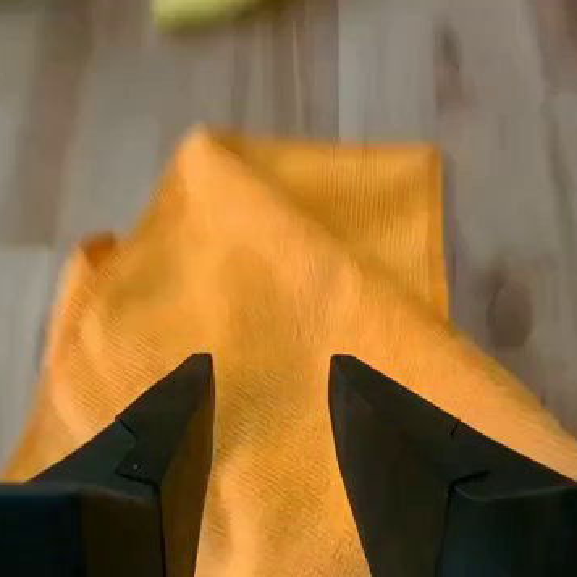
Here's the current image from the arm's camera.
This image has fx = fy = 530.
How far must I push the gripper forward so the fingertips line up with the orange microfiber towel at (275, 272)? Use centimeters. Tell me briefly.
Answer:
The orange microfiber towel is 9.4 cm ahead.
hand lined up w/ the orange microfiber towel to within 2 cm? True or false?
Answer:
True
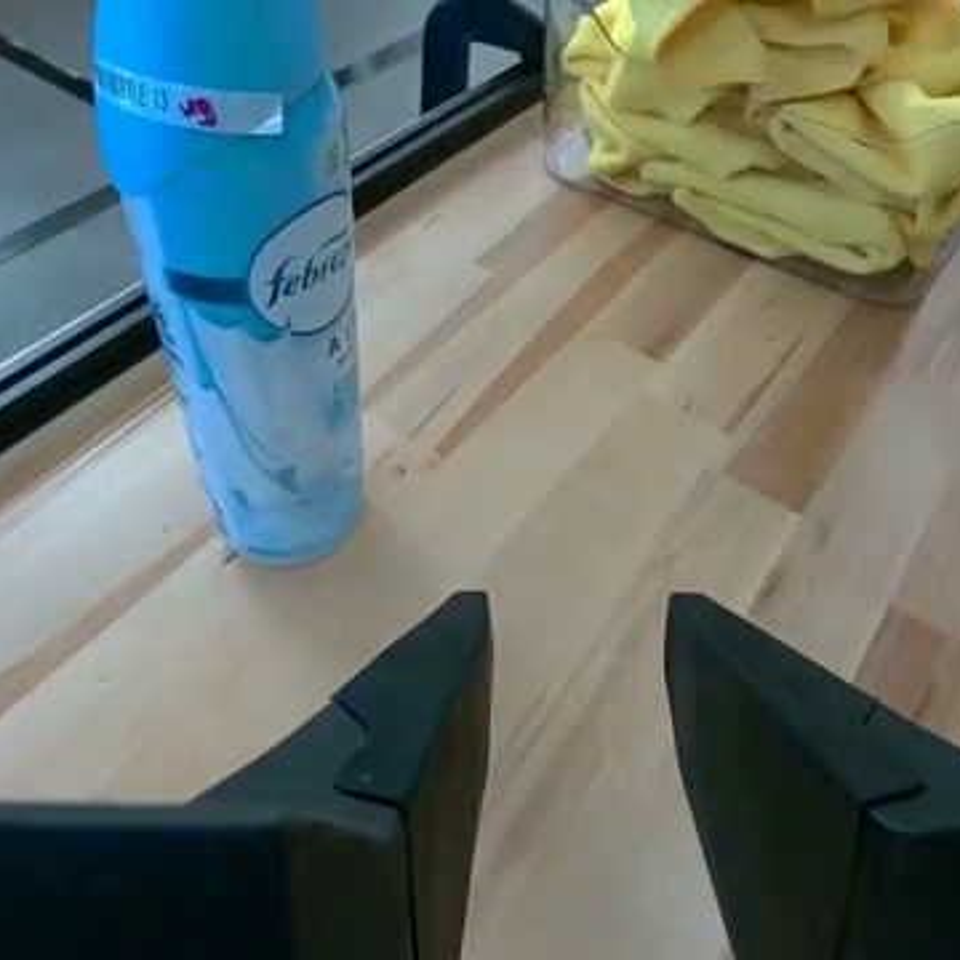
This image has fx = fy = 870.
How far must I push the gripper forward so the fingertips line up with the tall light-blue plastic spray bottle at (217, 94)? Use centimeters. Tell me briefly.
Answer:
The tall light-blue plastic spray bottle is 10.7 cm ahead.
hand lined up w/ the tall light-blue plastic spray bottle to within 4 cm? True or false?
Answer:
False
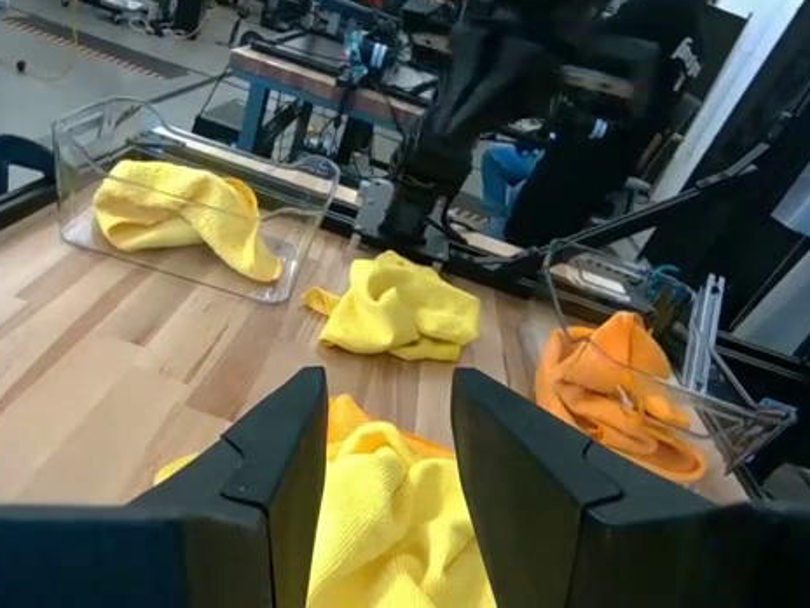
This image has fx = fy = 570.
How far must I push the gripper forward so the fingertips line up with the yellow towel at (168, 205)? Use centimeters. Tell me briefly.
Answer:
The yellow towel at (168, 205) is 40.8 cm ahead.
